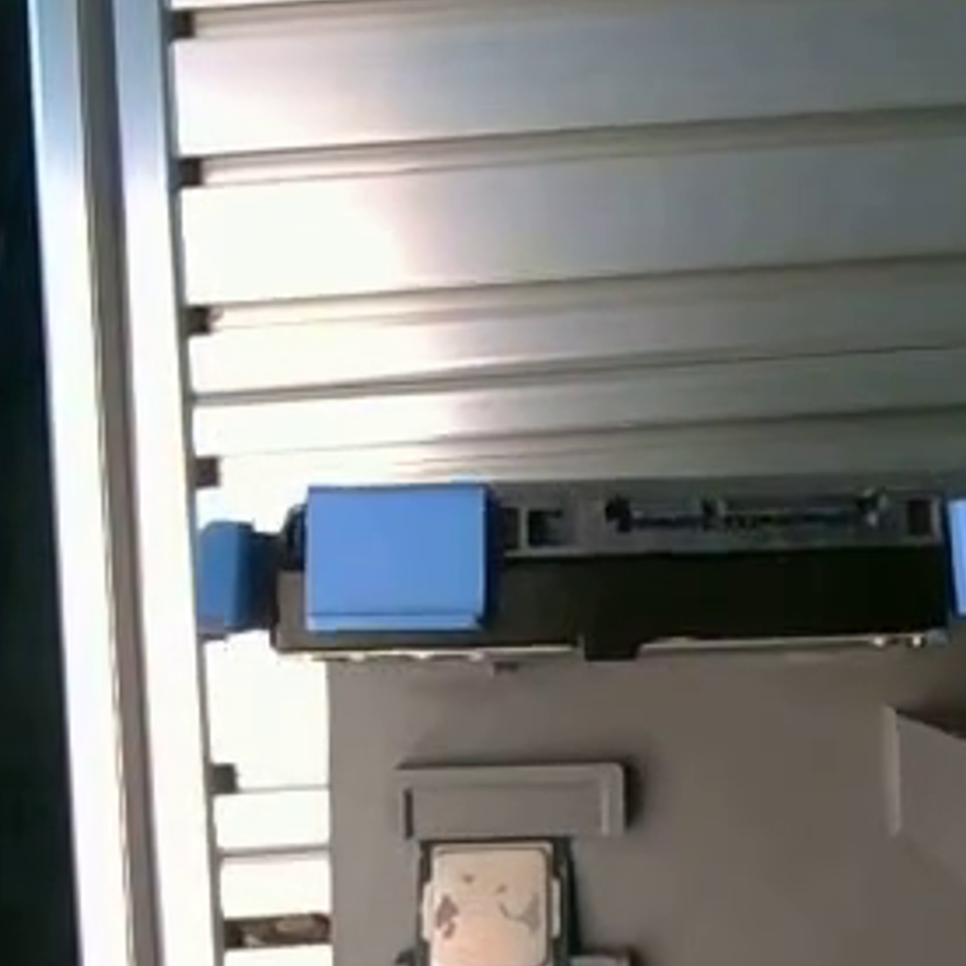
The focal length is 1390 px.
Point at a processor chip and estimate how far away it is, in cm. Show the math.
Position in the image: (488, 894)
Edge pixels: (421, 913), (558, 913)
Span in the image = 558 - 421 = 137 px
Actual span ≈ 3.4 cm
Depth = focal length · actual span / span in the image = 1390 · 3.4 / 137 = 34.5 cm
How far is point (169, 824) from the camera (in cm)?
35.6
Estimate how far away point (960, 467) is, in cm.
36.2
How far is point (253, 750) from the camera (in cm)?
35.8
